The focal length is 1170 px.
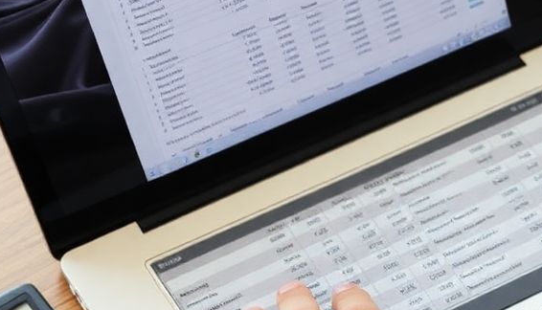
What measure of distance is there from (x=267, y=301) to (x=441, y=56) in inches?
8.7

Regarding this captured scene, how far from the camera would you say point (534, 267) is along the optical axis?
75 centimetres

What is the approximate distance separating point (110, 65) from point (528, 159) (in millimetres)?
289

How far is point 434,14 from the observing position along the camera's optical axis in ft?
2.65

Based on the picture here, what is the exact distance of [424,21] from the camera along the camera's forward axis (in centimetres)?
81

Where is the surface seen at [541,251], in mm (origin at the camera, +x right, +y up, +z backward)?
(177, -63, -755)

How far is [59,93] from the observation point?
0.73m

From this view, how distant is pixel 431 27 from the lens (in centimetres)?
81

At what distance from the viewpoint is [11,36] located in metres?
0.71

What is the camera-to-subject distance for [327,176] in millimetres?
805

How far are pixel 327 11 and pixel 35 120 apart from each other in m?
0.20

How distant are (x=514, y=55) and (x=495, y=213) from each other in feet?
0.45

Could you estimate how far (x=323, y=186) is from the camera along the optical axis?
80cm

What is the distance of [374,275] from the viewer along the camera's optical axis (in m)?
0.75

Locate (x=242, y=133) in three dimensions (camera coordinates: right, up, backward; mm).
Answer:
(-19, 14, -788)

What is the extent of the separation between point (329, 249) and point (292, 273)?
0.03 m

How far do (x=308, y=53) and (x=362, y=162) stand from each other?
0.09 m

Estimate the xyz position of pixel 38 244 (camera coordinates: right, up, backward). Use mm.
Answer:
(-158, -62, -815)
